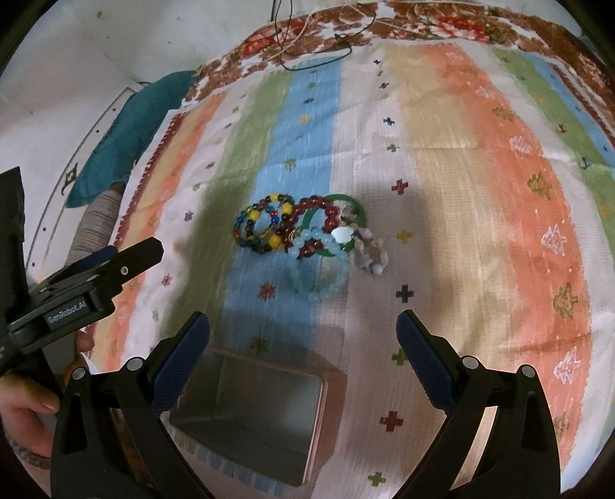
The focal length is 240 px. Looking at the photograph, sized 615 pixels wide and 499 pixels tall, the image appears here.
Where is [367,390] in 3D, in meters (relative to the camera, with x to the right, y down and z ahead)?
(0.052, 0.120, 0.174)

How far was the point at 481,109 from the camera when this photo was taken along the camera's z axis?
0.232 m

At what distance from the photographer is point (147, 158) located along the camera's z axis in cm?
59.1

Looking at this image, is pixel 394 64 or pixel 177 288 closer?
pixel 177 288

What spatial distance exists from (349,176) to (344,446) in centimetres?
28.8

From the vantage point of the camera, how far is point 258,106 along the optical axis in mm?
434

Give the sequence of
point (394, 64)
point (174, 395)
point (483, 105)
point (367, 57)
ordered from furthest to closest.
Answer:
1. point (367, 57)
2. point (394, 64)
3. point (483, 105)
4. point (174, 395)

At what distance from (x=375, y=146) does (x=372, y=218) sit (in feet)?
0.348

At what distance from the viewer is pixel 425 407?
0.481ft

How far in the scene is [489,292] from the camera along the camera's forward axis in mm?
165

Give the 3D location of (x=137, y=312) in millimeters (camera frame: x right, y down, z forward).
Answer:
(-295, 106, 323)

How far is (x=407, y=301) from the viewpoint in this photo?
0.193 m

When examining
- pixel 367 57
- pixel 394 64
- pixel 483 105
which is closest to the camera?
pixel 483 105

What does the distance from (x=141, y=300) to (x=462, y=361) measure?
1.434 ft

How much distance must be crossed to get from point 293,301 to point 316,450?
0.147m

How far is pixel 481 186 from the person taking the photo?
200 millimetres

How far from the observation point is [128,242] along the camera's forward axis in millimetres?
440

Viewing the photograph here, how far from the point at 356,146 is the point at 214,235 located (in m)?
0.232

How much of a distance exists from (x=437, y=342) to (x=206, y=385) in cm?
24.8

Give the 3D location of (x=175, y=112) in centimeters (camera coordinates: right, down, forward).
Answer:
(-48.0, -51.0, 65.9)

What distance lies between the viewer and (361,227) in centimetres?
23.6

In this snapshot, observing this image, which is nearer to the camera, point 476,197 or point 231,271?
point 476,197

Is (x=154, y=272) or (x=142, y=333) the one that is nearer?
(x=142, y=333)
